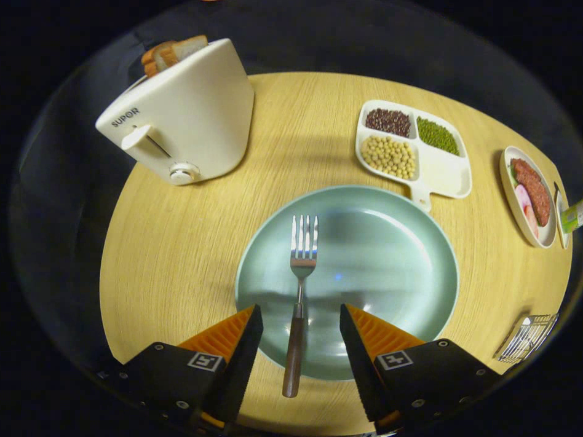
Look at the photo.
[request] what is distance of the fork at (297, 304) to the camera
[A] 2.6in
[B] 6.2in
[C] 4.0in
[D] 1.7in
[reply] B
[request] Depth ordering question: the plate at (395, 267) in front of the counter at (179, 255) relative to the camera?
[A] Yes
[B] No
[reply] A
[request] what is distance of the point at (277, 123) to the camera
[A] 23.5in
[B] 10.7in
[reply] B
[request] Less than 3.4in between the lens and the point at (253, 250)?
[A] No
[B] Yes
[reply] A
